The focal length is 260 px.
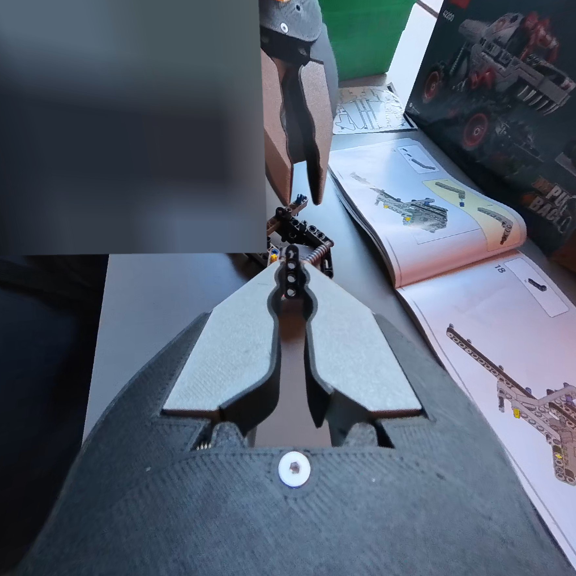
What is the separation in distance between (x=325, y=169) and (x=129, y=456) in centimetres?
19.8

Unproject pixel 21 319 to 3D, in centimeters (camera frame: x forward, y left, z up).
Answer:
(18.9, 18.7, -2.3)

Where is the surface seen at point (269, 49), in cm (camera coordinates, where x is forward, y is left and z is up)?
(18.7, 1.3, 16.8)

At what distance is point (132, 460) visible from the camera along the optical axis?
55 mm

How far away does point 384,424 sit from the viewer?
0.200 ft

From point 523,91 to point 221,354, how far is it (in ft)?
1.05

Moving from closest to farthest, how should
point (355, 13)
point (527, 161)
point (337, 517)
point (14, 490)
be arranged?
1. point (337, 517)
2. point (14, 490)
3. point (527, 161)
4. point (355, 13)

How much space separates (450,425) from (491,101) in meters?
0.32

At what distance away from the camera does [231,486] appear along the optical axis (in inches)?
1.87

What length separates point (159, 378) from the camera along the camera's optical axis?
2.83 inches

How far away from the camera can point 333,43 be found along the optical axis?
348 mm

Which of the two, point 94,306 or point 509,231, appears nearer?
point 509,231

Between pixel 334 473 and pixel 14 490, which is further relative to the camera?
pixel 14 490

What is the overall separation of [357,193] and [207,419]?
0.821 feet

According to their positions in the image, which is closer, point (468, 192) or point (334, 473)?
point (334, 473)

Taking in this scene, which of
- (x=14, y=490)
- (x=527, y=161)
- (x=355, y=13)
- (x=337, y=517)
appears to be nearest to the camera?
(x=337, y=517)

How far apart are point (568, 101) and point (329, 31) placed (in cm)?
28.2

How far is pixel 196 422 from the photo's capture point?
62 mm

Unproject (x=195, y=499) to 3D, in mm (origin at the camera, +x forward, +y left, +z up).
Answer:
(46, 16, -37)

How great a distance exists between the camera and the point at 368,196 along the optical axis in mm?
258

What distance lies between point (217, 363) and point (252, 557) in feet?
0.14

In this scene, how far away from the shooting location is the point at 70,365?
0.21 metres

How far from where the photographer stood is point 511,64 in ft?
0.72
